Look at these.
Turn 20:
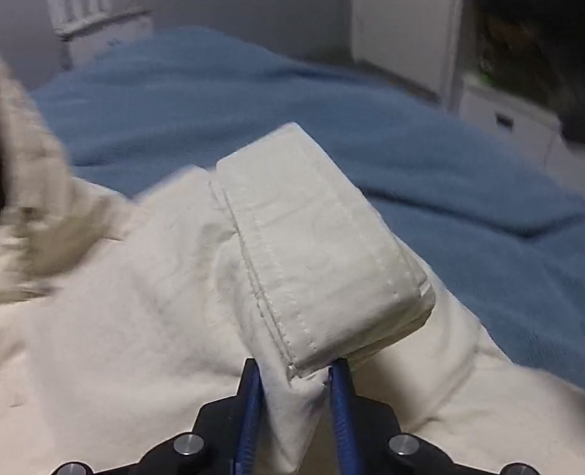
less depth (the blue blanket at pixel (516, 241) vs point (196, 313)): point (196, 313)
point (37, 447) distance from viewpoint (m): 0.189
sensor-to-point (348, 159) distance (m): 0.387
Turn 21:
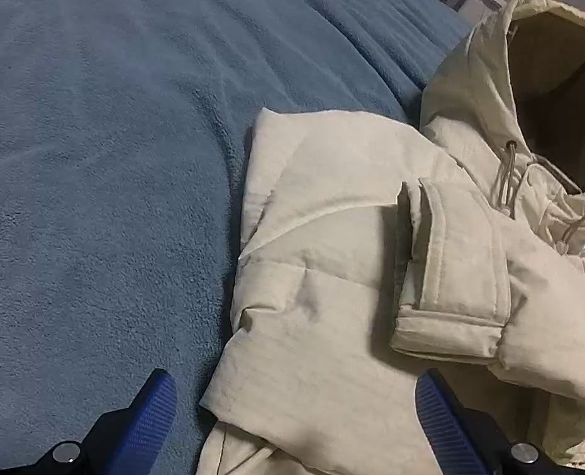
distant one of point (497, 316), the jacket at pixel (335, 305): jacket at pixel (335, 305)
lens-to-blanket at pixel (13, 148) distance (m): 0.199
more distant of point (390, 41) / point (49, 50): point (390, 41)
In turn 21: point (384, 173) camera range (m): 0.304
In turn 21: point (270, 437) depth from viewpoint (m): 0.145
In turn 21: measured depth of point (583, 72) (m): 0.349
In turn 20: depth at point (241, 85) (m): 0.504
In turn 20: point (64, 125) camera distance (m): 0.521
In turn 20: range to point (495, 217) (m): 0.330
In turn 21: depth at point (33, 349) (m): 0.155
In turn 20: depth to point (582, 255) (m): 0.292
